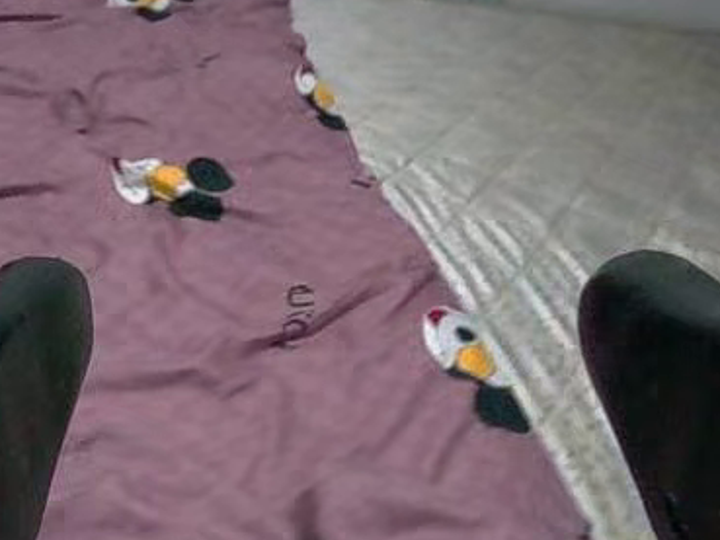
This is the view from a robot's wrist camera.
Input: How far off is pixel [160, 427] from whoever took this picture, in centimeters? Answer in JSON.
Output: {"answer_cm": 52.6}
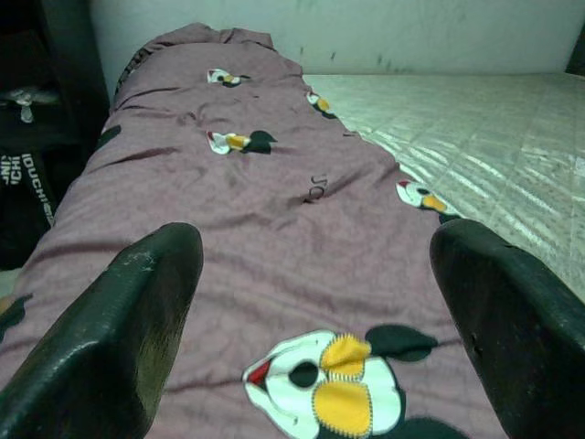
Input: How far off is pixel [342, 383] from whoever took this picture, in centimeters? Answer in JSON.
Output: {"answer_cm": 25.2}
